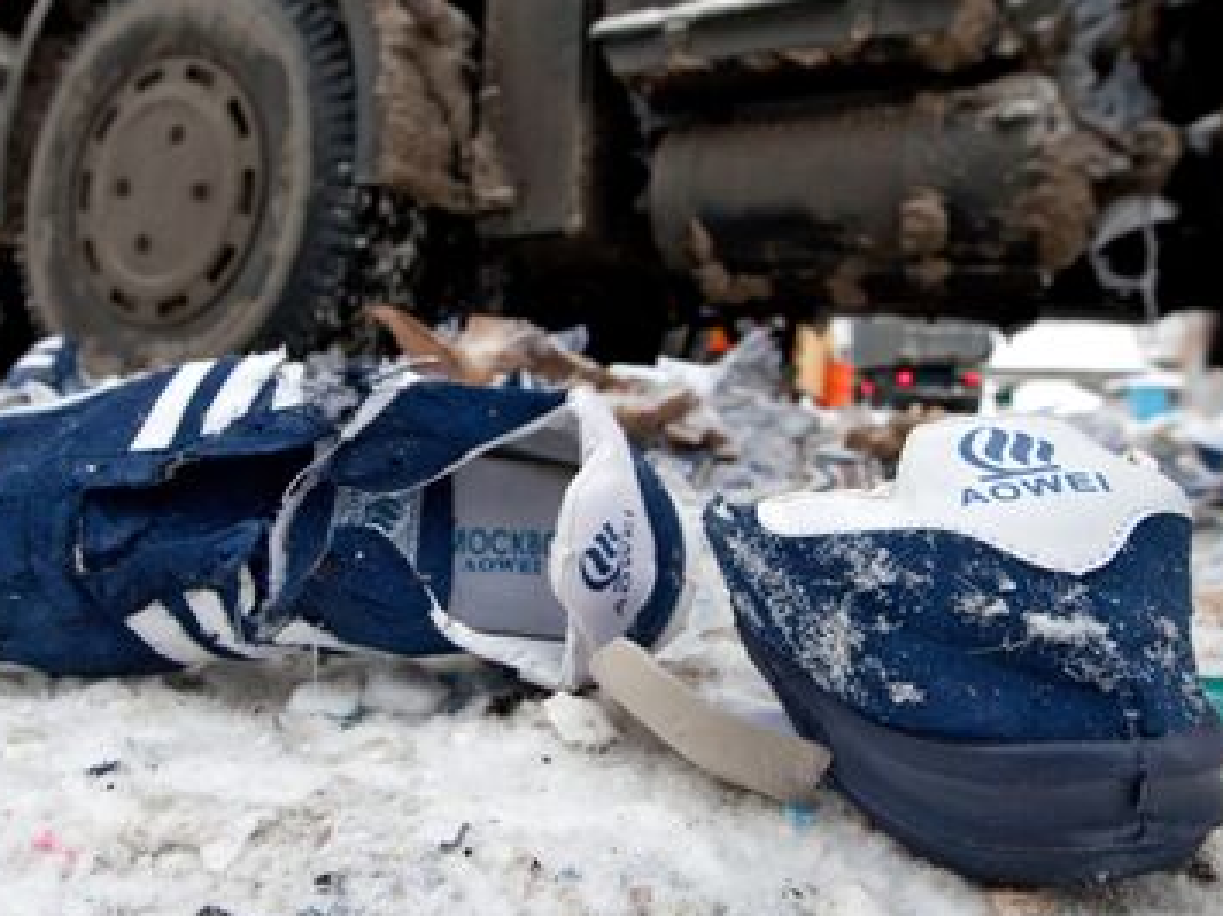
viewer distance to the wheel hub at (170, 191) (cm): 297.5
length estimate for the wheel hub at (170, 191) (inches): 25.7
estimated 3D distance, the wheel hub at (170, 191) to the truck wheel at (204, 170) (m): 0.117
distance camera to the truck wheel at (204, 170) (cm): 293.0
